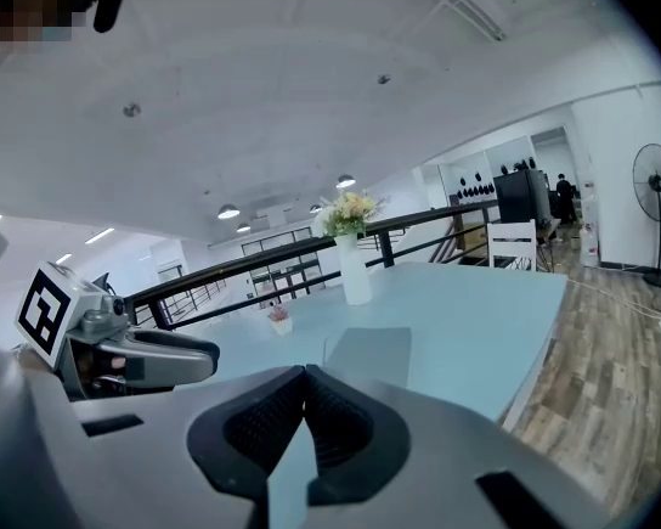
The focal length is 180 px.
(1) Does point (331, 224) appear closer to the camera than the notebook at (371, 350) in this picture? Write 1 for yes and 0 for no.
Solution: 0
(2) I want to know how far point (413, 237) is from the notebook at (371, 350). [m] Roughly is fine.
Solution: Approximately 3.21m.
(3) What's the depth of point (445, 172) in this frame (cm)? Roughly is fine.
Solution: Approximately 466cm.
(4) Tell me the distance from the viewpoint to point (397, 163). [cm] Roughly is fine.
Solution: Approximately 421cm.
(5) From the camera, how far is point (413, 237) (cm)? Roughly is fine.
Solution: Approximately 316cm.
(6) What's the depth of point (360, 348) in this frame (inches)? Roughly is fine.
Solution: Approximately 14in.
